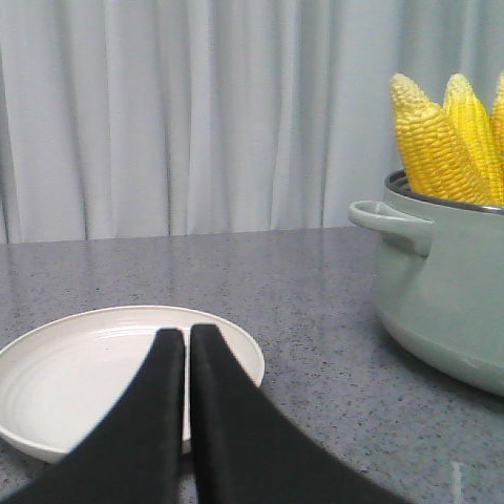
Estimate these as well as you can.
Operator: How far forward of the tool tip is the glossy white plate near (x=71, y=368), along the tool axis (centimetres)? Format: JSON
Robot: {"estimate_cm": 23.4}
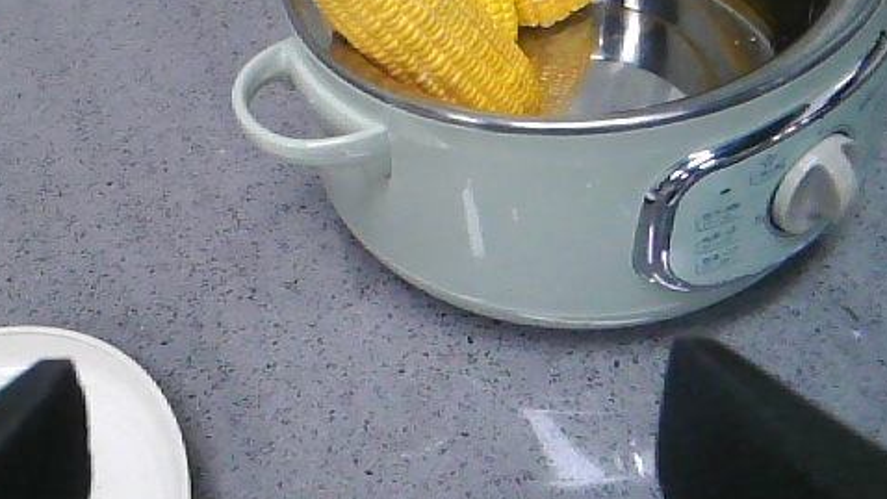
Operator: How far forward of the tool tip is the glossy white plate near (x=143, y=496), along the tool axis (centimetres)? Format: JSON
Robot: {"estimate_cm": 19.3}
